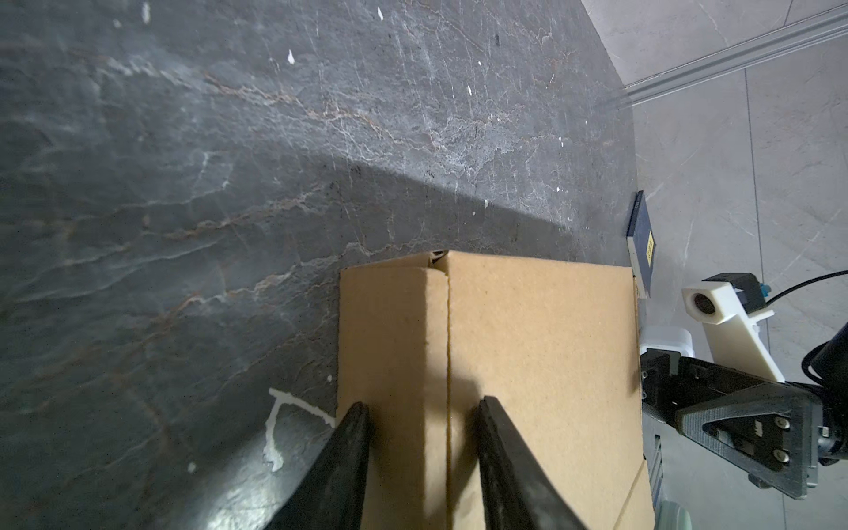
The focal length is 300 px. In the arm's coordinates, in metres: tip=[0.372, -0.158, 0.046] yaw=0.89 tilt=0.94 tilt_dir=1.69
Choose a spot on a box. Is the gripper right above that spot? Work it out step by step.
Box: pixel (457, 326)
Spot straight below the gripper: (421, 423)
Gap right in the picture ≈ 0.003 m
Gap up in the picture ≈ 0.028 m
Picture right, in the arm's axes = (cos(yaw), sin(yaw)) = (cos(0.89), sin(0.89)) = (0.629, 0.777)
Picture up, in the arm's axes = (-sin(yaw), cos(yaw)) = (-0.777, 0.629)
Move = gap right × picture right + gap up × picture up = 0.003 × (0.629, 0.777) + 0.028 × (-0.777, 0.629) = (-0.020, 0.020) m
Target = tip + move = (0.372, -0.158) + (-0.020, 0.020) = (0.352, -0.138) m
Distance to move = √((-0.020)² + 0.020²) = 0.028 m
Lined up (within 0.02 m)? 0.028 ≥ 0.02, so no
